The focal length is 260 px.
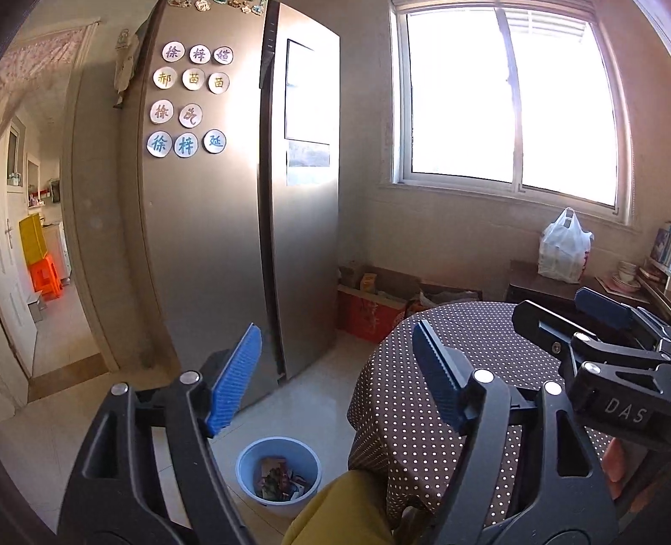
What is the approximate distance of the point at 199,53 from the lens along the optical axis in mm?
507

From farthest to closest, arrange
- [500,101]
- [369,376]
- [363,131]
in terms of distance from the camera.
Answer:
[363,131], [500,101], [369,376]

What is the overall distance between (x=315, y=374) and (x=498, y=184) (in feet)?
4.75

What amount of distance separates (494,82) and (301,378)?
1.97 metres

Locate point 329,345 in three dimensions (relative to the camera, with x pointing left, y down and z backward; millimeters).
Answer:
(35, 424, -1491)

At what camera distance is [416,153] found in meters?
1.46

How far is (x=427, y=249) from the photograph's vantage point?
1.45 m

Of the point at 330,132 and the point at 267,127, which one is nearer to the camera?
the point at 267,127

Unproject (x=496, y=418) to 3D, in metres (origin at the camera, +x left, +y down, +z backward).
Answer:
(-0.044, 0.041, -0.054)

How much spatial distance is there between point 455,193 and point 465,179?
158 mm

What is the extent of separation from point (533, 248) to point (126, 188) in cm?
184.4

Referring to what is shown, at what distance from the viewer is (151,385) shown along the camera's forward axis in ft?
3.50

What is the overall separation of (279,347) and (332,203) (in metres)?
0.72

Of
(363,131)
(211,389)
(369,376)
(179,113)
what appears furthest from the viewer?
(363,131)

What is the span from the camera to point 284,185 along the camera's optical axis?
37.50 inches

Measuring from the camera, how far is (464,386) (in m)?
0.07

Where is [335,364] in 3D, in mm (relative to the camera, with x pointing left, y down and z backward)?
(-2, 515, -1404)

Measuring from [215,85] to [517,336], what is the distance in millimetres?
1054

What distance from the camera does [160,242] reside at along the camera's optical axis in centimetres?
63.2

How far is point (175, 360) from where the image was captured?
2.557 ft

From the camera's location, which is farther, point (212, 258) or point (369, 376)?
point (212, 258)

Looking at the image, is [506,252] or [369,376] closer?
[369,376]

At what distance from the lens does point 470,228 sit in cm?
126.1
